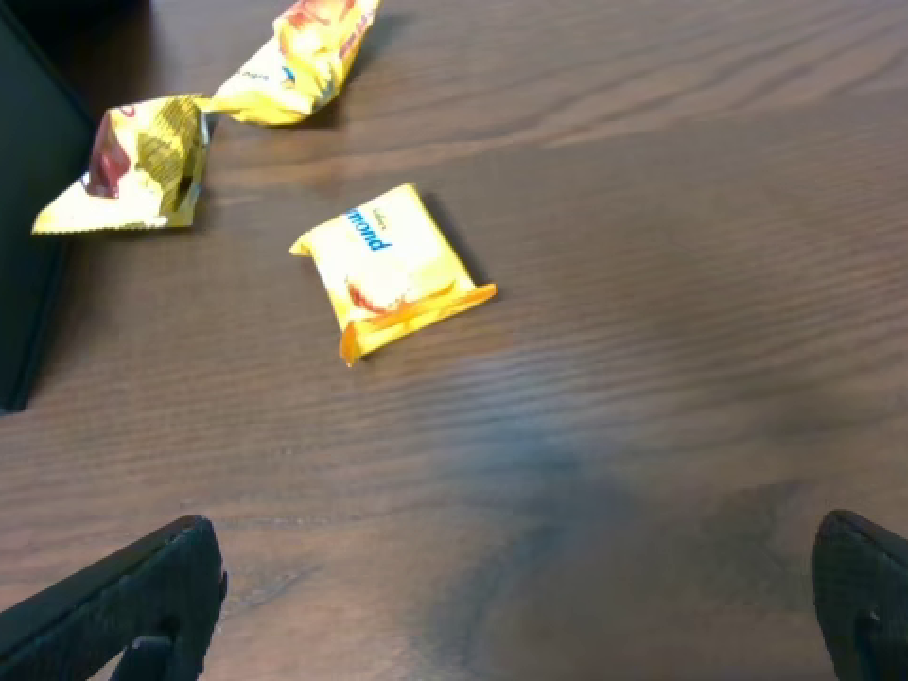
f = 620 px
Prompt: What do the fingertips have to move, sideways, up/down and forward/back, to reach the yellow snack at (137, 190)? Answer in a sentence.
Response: To touch the yellow snack at (137, 190), the robot must shift its gripper 15.9 cm left, 2.1 cm up and 19.0 cm forward.

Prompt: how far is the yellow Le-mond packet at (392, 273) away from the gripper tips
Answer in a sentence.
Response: The separation between the fingertips and the yellow Le-mond packet at (392, 273) measures 15.3 cm.

